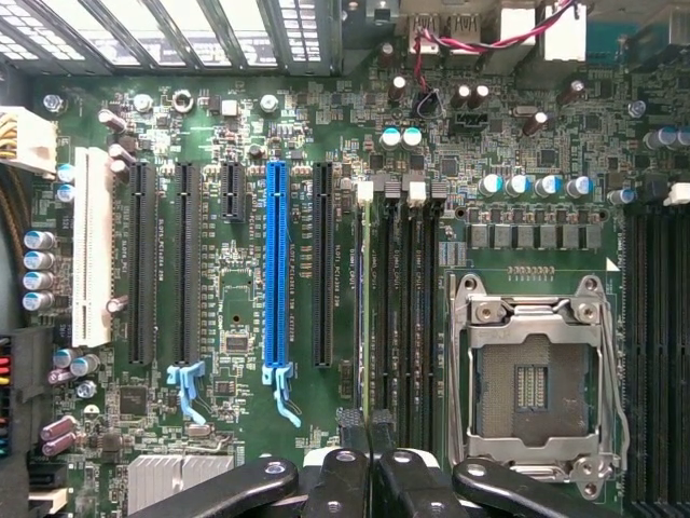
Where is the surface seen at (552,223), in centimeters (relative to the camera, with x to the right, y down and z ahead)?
(9.8, -1.9, 19.8)

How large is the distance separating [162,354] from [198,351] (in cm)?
1.8

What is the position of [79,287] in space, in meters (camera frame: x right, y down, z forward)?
(-0.115, 0.010, 0.183)

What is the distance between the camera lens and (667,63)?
20.0cm

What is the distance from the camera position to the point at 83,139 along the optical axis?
0.197 meters

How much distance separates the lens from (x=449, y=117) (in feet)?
0.652

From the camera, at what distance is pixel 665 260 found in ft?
0.643

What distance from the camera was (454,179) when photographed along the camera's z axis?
0.198m

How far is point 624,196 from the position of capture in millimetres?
192

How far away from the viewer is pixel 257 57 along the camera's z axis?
18.3 cm

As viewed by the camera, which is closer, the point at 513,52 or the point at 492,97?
the point at 513,52

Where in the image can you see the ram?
[364, 314]

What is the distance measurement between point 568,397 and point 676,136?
0.426 feet

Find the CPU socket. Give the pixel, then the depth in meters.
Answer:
(534, 383), 0.195 meters

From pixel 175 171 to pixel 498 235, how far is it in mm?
149

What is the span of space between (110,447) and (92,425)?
13 millimetres

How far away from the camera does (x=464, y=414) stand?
0.637 feet
